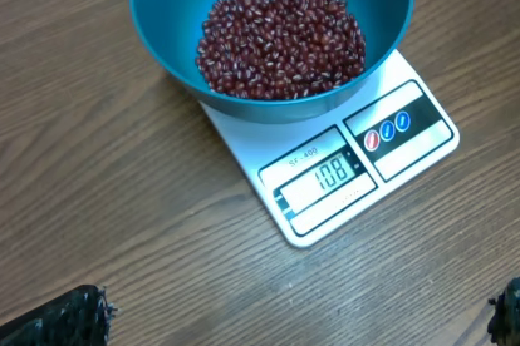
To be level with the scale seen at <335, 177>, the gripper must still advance 7 inches.
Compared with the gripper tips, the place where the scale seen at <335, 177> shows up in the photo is higher.
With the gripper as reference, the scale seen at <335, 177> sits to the right.
